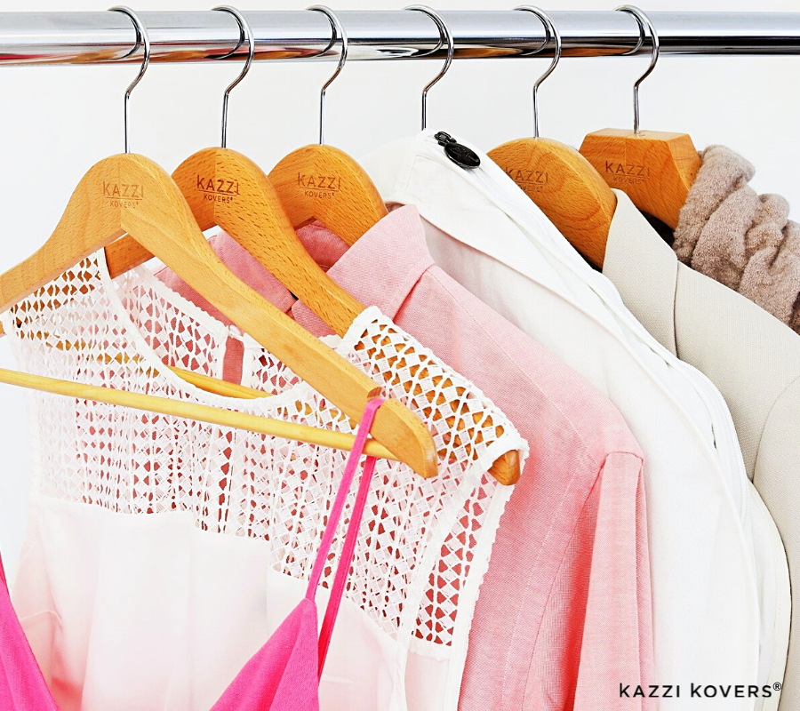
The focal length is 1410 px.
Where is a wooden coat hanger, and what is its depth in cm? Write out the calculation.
Location: (276, 232)
Endpoints: (204, 150), (500, 481)
Size in pixels = sqrt((500 - 204)^2 + (481 - 150)^2) = 444 px
Real size ≈ 24.7 cm
Depth = focal length * real size / size in pixels = 1410 * 24.7 / 444 = 78.4 cm
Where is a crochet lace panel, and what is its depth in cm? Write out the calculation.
Location: (262, 466)
Endpoints: (6, 327), (493, 533)
Size in pixels = sqrt((493 - 6)^2 + (533 - 327)^2) = 529 px
Real size ≈ 30.9 cm
Depth = focal length * real size / size in pixels = 1410 * 30.9 / 529 = 82.4 cm
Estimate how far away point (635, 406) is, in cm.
72.3
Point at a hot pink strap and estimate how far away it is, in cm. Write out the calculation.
Location: (351, 529)
Endpoints: (319, 673), (375, 398)
Size in pixels = sqrt((375 - 319)^2 + (673 - 398)^2) = 281 px
Real size ≈ 14.3 cm
Depth = focal length * real size / size in pixels = 1410 * 14.3 / 281 = 71.8 cm
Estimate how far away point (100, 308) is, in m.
0.862
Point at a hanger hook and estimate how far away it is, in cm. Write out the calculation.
Location: (144, 62)
Endpoints: (130, 151), (135, 12)
Size in pixels = sqrt((135 - 130)^2 + (151 - 12)^2) = 139 px
Real size ≈ 7.5 cm
Depth = focal length * real size / size in pixels = 1410 * 7.5 / 139 = 76.1 cm
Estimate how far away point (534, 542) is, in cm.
72.6
